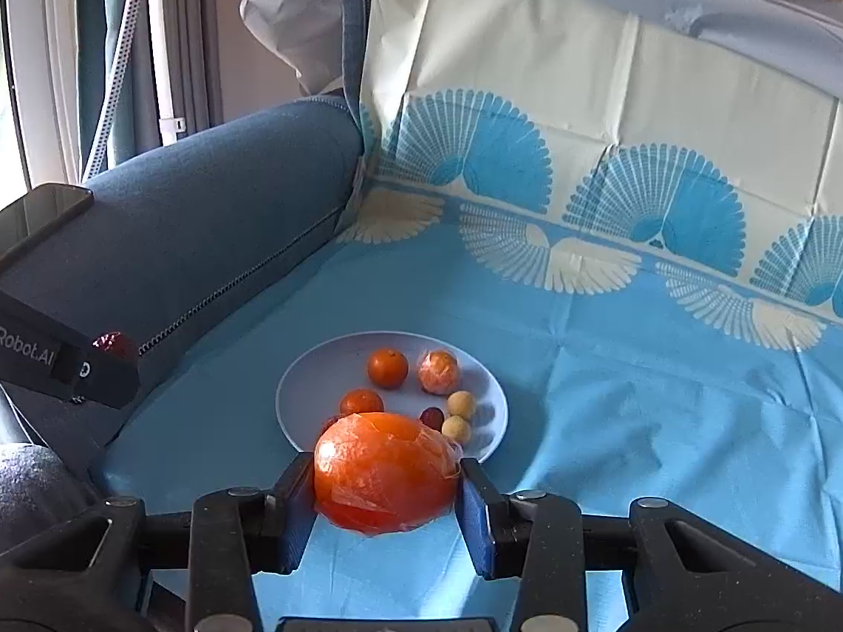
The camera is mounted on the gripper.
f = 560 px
Input: open gripper how much for the plastic-wrapped orange @ column 386, row 472?
A) 3.4 centimetres
B) 0.9 centimetres
C) 6.4 centimetres
D) 1.8 centimetres
Output: A)
Input: Work out how far the pale blue plate @ column 312, row 385 is from the camera's viewpoint.
A) 325.0 centimetres
B) 171.0 centimetres
C) 47.4 centimetres
D) 90.0 centimetres
Output: C)
Input: Which is the more distant of the black phone @ column 29, row 218 and the plastic-wrapped orange @ column 386, row 472?
A) the plastic-wrapped orange
B) the black phone
Output: B)
Input: What's the spatial distance between the plastic-wrapped orange @ column 386, row 472 and the black phone @ column 29, row 218?
A) 69.2 centimetres
B) 43.6 centimetres
Output: B)
